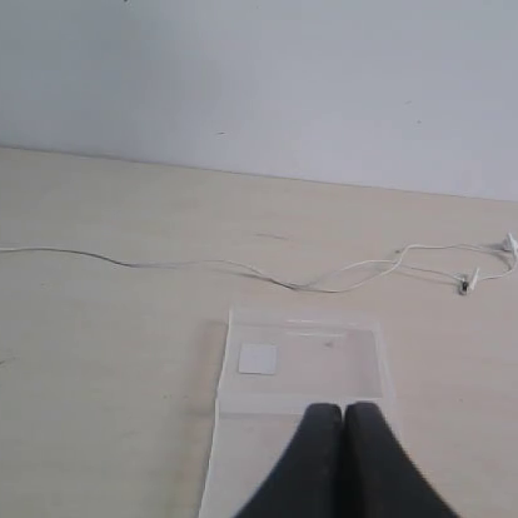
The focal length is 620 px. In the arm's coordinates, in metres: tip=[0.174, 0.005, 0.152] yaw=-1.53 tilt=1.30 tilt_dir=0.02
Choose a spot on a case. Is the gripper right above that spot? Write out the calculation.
Case: pixel (305, 363)
Going straight down, the gripper lands: below the picture
Offset right in the picture ≈ -0.003 m
Offset up in the picture ≈ 0.235 m
Picture right, in the arm's axes = (cos(yaw), sin(yaw)) = (cos(-1.53), sin(-1.53)) = (0.041, -0.999)
Picture up, in the arm's axes = (-sin(yaw), cos(yaw)) = (0.999, 0.041)
Move = offset right × picture right + offset up × picture up = -0.003 × (0.041, -0.999) + 0.235 × (0.999, 0.041) = (0.235, 0.013) m
New position = tip + move = (0.174, 0.005) + (0.235, 0.013) = (0.409, 0.018) m
Length of the move = √(0.235² + 0.013²) = 0.235 m
Lined up (within 0.02 m)? 0.235 ≥ 0.02, so no
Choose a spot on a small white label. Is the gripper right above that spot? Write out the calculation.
Small white label: pixel (257, 358)
Going straight down, the gripper lands: below the picture
Offset right in the picture ≈ -0.037 m
Offset up in the picture ≈ 0.237 m
Picture right, in the arm's axes = (cos(yaw), sin(yaw)) = (cos(-1.53), sin(-1.53)) = (0.041, -0.999)
Picture up, in the arm's axes = (-sin(yaw), cos(yaw)) = (0.999, 0.041)
Move = offset right × picture right + offset up × picture up = -0.037 × (0.041, -0.999) + 0.237 × (0.999, 0.041) = (0.235, 0.047) m
New position = tip + move = (0.174, 0.005) + (0.235, 0.047) = (0.409, 0.052) m
Length of the move = √(0.235² + 0.047²) = 0.240 m
Lined up (within 0.02 m)? 0.240 ≥ 0.02, so no
